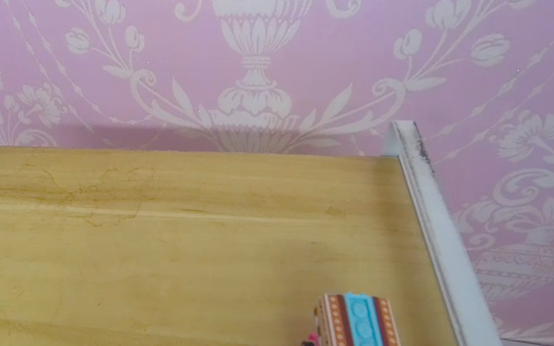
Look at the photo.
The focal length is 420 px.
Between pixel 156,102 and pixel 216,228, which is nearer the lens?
It's pixel 216,228.
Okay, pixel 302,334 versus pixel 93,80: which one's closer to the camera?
Pixel 302,334 sits closer.
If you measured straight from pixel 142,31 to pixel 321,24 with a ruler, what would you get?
Roughly 14.3 cm.
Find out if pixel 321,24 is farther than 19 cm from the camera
yes
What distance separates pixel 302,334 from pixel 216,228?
Roughly 6.9 cm.
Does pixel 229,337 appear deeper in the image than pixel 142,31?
no
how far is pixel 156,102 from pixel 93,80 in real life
Best guess: 6.4 cm.
